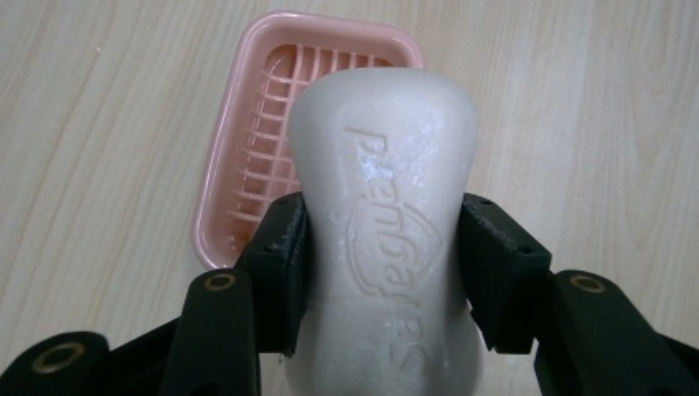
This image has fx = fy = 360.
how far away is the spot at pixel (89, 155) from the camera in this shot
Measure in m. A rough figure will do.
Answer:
Around 0.19 meters
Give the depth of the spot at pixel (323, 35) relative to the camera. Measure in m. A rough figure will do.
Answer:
Around 0.16 meters
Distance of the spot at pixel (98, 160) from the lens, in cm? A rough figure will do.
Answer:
Around 19 centimeters
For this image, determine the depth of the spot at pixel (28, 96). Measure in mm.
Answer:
Around 194 millimeters
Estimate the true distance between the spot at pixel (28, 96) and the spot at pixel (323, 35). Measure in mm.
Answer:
Around 168 millimeters
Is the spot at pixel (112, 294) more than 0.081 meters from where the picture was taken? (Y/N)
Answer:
Y
